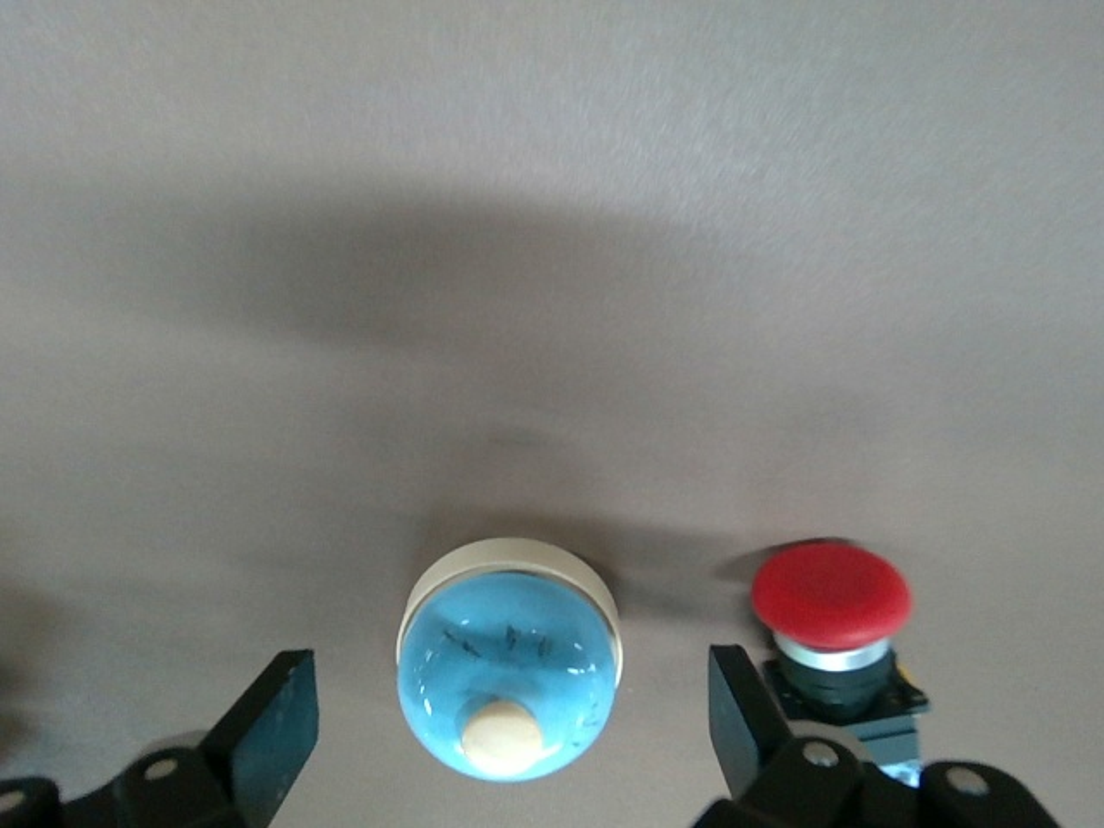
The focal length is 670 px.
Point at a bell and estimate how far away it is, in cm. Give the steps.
Location: (511, 680)
Endpoints: (508, 537), (508, 782)
Size in pixels = 782 - 537 = 245 px
Real size: about 6.1 cm
Depth = focal length * real size / size in pixels = 670 * 6.1 / 245 = 16.7 cm
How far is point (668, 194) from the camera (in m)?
0.157
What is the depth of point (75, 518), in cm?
18.4
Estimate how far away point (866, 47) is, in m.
0.147
